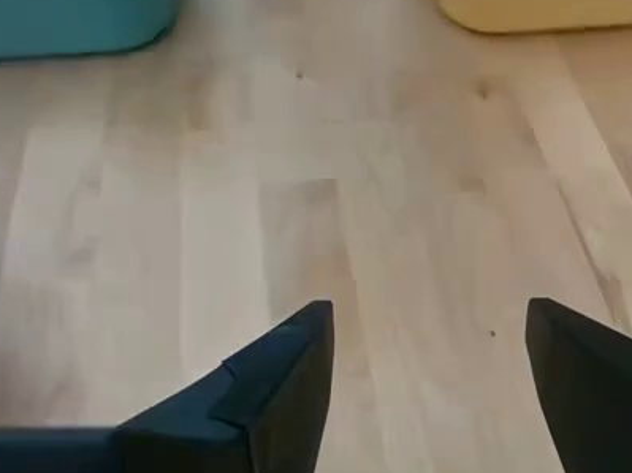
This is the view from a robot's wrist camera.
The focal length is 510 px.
- Determine the additional camera distance of the spot at pixel [246, 97] over the spot at pixel [422, 378].
[A] 60 millimeters
[B] 104 millimeters
[C] 178 millimeters
- B
- Estimate the camera's range to the spot at pixel [444, 84].
[A] 215 millimeters
[B] 361 millimeters
[C] 128 millimeters
- B
- camera to the spot at pixel [347, 331] distance pls
[A] 74 millimeters
[B] 142 millimeters
[C] 274 millimeters
- C
- distance camera the spot at pixel [605, 5]
[A] 570 millimeters
[B] 356 millimeters
- B
- Give me the range from the camera to the spot at pixel [173, 160].
[A] 728 millimeters
[B] 337 millimeters
- B
- Tell me the distance from the camera to the spot at pixel [501, 407].
[A] 248 millimeters
[B] 119 millimeters
[C] 57 millimeters
- A
- If I drew a straight line from the spot at pixel [422, 378] to the spot at pixel [605, 5], how long would it be?
[A] 187 millimeters
[B] 310 millimeters
[C] 513 millimeters
- B
